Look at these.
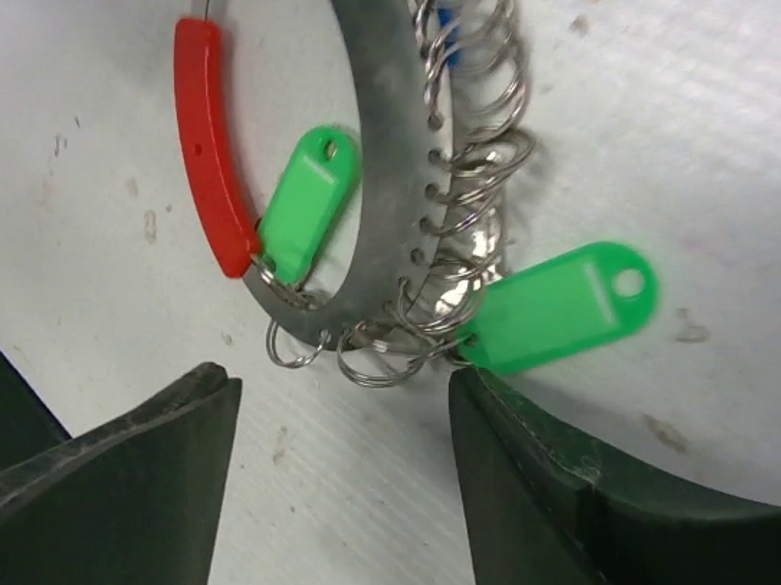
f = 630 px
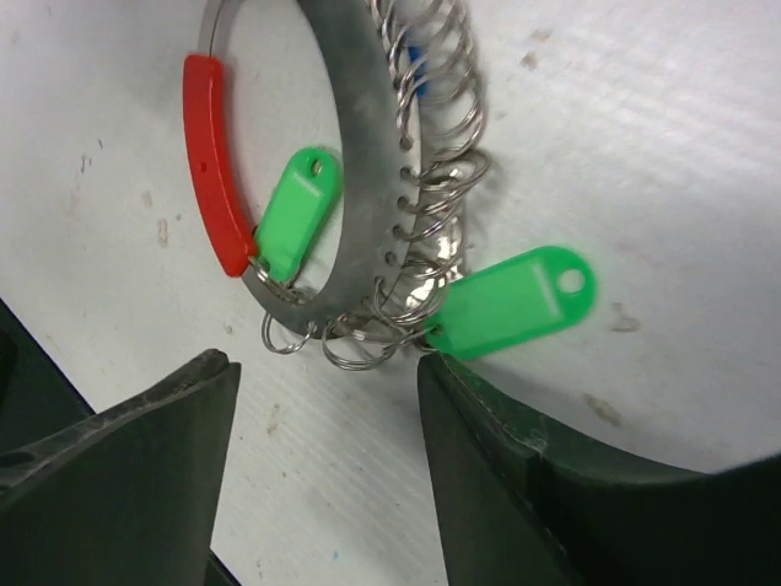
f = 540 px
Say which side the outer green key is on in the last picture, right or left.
right

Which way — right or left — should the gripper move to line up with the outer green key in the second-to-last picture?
right

